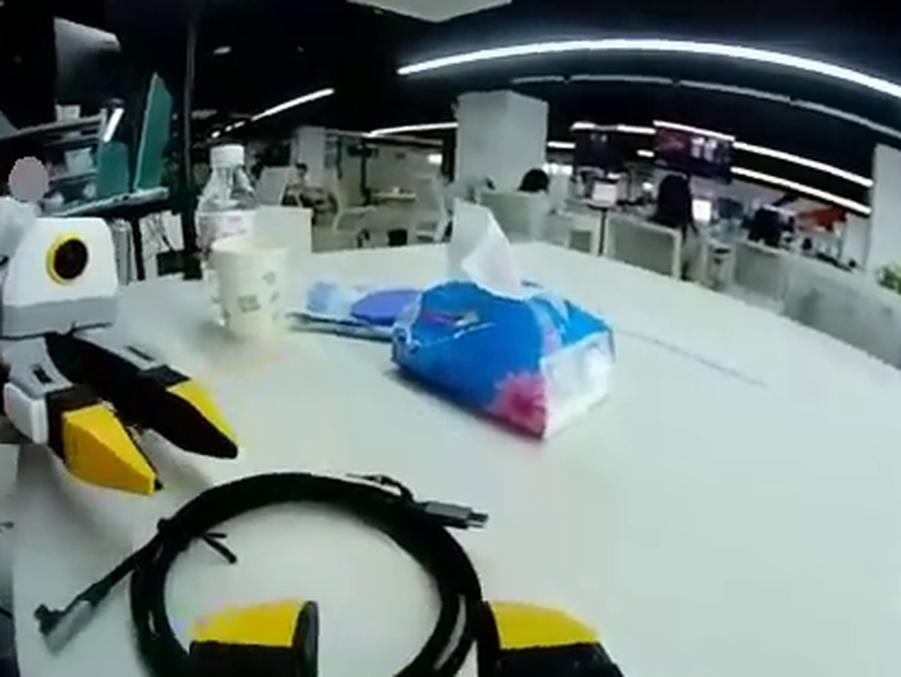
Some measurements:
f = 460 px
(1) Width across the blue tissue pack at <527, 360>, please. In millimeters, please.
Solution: Around 89 mm across.
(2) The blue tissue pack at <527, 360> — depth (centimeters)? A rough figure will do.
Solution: It's roughly 27 cm from the lens.
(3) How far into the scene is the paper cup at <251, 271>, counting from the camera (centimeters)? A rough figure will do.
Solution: It's roughly 36 cm from the lens.
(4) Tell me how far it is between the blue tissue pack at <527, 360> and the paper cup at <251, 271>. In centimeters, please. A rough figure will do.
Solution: My estimate is 24 cm.
